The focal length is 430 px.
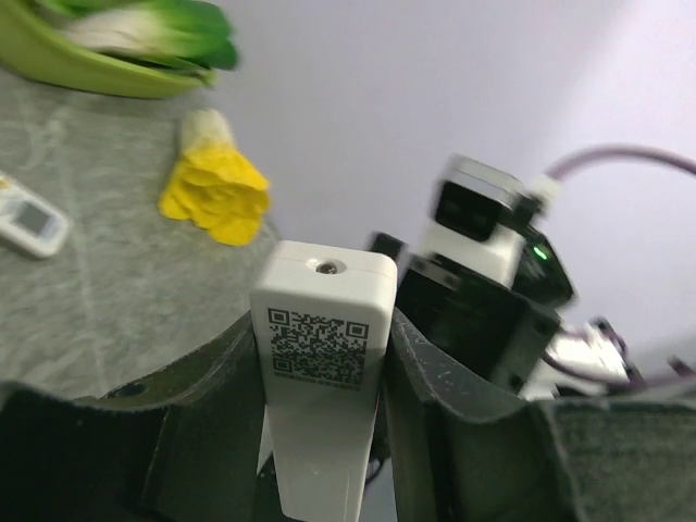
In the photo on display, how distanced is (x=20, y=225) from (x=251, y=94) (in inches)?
21.85

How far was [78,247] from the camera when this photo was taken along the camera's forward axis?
400mm

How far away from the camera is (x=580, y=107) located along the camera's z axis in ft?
2.268

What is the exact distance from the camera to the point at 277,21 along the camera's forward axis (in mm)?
765

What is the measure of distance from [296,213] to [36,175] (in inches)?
18.64

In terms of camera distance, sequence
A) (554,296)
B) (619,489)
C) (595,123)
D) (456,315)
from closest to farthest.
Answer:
(619,489), (456,315), (554,296), (595,123)

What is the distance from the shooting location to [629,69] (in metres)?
0.666

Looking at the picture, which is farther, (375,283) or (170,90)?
(170,90)

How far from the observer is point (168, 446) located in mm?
60

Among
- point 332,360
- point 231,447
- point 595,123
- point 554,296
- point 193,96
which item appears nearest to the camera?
point 231,447

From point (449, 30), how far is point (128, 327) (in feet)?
2.174

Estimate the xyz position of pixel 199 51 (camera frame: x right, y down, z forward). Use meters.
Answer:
(-0.179, -0.258, 0.514)

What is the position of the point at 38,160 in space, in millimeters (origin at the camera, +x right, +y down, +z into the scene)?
(-295, -99, 404)

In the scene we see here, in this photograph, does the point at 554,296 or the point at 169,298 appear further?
the point at 169,298

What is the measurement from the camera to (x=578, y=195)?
0.729 meters

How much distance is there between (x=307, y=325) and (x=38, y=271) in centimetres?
35.3

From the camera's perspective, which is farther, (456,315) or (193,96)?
(193,96)

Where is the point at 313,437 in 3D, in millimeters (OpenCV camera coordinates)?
(-11, 57, 140)

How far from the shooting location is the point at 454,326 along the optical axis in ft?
0.822

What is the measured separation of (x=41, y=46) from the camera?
388mm

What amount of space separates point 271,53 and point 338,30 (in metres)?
0.131

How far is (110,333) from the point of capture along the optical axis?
1.277 ft

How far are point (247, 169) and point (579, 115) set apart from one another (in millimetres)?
544
